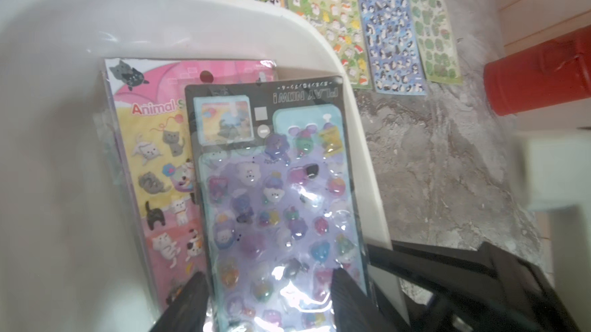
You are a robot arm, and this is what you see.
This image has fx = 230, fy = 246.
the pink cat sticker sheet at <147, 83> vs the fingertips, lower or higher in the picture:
higher
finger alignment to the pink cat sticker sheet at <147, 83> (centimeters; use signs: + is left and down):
[5.9, -6.6]
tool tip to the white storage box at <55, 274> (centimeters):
11.5
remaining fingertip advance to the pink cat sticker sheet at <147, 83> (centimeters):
4.7
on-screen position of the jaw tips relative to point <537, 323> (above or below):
above
